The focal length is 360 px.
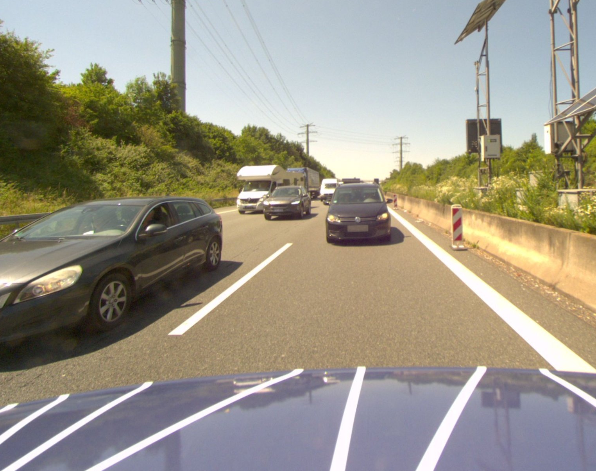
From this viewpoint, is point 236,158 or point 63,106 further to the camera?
point 236,158

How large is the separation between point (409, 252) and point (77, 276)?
657cm

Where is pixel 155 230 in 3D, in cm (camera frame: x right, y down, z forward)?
(-215, -13, 618)

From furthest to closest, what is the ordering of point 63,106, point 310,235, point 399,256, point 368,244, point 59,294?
point 63,106 → point 310,235 → point 368,244 → point 399,256 → point 59,294

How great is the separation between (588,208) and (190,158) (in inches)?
1750

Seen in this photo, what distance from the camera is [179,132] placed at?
46.8 metres

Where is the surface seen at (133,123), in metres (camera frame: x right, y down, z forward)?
(-15.04, -10.73, 35.87)

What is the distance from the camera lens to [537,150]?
53383 millimetres

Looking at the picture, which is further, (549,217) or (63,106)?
(63,106)

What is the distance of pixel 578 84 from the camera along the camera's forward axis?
5.03 meters

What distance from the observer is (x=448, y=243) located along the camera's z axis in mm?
9289

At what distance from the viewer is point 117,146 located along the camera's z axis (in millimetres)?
33682

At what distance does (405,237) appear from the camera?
10.9 metres

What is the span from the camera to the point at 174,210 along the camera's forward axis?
20.6 ft

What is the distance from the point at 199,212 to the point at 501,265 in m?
5.73

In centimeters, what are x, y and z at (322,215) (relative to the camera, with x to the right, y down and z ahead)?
(159, -118, 2037)

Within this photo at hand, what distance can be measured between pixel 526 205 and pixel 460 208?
3.80m

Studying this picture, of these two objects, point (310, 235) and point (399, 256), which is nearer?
point (399, 256)

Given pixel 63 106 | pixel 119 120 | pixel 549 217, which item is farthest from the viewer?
pixel 119 120

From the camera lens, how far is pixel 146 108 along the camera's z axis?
39.1 meters

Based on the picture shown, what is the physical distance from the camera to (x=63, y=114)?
1186 inches

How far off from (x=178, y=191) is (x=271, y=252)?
80.8 feet

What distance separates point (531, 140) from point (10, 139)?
6568 centimetres
